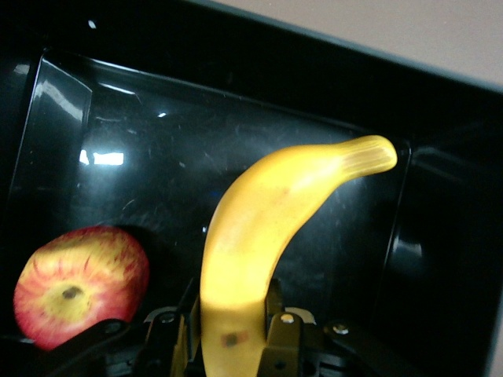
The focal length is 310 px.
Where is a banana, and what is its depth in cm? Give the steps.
Location: (277, 195)
Endpoints: (201, 343), (333, 144)
Span in pixels = sqrt((333 - 201)^2 + (343 - 144)^2) = 239 px
Physical span: about 11.1 cm
Distance = focal length * physical span / span in pixels = 310 * 11.1 / 239 = 14.4 cm
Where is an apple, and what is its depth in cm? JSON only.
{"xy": [86, 278], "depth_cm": 16.8}
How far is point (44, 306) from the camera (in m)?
0.167
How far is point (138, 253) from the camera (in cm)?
20.0
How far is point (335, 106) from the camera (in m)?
0.221
